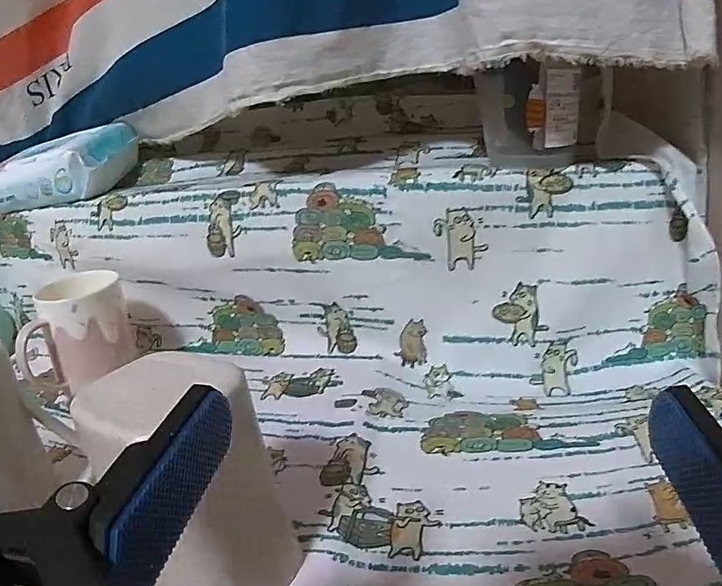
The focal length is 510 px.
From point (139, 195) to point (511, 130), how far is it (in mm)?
336

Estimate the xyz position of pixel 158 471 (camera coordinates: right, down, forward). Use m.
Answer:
(-0.038, 0.033, 0.085)

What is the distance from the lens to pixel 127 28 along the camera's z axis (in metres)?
0.431

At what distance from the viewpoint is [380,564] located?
218 mm

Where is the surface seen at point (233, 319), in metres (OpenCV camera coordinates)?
(-0.118, 0.025, 0.459)

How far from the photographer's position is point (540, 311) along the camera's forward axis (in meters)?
0.390

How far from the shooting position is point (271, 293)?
0.434 metres

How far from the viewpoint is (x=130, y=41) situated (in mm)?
436

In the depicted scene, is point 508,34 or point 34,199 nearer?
point 508,34

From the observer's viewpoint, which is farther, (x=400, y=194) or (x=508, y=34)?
(x=400, y=194)

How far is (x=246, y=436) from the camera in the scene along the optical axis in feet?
0.607

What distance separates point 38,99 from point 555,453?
2.245 feet

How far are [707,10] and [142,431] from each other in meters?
0.400

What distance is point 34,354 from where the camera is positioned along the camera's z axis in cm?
46.1

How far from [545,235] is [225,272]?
0.887 ft

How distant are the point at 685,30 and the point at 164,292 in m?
0.489

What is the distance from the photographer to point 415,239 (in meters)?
0.396

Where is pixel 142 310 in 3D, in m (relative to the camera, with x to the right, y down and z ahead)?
(-0.220, 0.021, 0.471)

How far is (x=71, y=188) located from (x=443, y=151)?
1.239 ft

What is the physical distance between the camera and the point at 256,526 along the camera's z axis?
0.616ft

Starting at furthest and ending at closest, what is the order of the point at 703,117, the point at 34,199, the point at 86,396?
the point at 34,199, the point at 703,117, the point at 86,396

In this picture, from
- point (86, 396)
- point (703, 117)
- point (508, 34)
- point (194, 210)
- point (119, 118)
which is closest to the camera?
point (86, 396)
